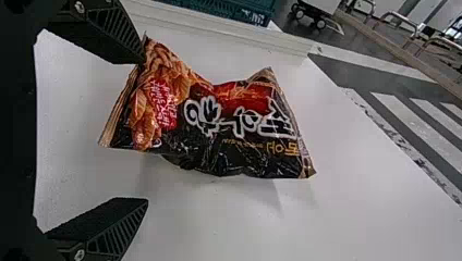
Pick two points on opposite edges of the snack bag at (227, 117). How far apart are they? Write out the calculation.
Real span ≈ 17.5 cm
Edges: (123, 92), (300, 136)
Span in pixels = √((300 - 123)² + (136 - 92)²) = 182 px
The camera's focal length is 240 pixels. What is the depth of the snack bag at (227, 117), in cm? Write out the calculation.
Depth = focal length × real span / span in pixels = 240 × 17.5 / 182 = 23.1 cm
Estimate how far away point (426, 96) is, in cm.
394.6
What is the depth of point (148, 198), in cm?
19.9
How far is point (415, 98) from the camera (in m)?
3.595
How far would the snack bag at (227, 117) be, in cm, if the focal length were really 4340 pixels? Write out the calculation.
Depth = focal length × real span / span in pixels = 4340 × 17.5 / 182 = 417.3 cm
